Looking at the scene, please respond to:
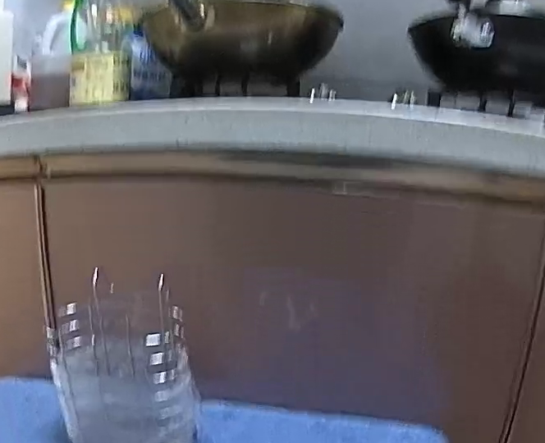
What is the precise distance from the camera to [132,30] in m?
0.861

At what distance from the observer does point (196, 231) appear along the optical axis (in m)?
0.534

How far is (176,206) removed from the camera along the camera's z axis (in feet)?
1.750

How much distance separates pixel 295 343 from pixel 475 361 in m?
0.198

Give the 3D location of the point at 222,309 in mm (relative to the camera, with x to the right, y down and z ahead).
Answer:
(-55, 95, 544)

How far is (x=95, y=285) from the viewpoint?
0.567 m

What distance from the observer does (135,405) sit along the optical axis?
433mm

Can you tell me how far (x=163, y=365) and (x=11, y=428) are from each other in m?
0.232

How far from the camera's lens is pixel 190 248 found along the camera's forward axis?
1.768 feet

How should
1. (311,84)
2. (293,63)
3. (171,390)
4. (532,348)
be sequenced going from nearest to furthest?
(171,390)
(532,348)
(293,63)
(311,84)

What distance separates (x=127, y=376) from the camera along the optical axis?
1.402ft

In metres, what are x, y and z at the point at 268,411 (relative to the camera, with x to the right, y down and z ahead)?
(-0.005, 0.214, 0.543)

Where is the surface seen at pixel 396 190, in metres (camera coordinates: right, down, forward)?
(0.121, -0.032, 0.487)

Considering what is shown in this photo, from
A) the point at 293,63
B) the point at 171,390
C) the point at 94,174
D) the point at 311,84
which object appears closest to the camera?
the point at 171,390

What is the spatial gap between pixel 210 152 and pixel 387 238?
199 millimetres

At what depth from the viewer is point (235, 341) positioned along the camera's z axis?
54.7cm

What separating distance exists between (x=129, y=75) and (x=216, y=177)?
404 millimetres

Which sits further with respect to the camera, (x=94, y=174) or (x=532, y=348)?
(x=94, y=174)

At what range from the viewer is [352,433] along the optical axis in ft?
1.644

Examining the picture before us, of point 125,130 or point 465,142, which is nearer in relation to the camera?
point 465,142

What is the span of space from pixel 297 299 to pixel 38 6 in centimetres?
91.3

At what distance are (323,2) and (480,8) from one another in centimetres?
48.9

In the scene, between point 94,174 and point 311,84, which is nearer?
point 94,174
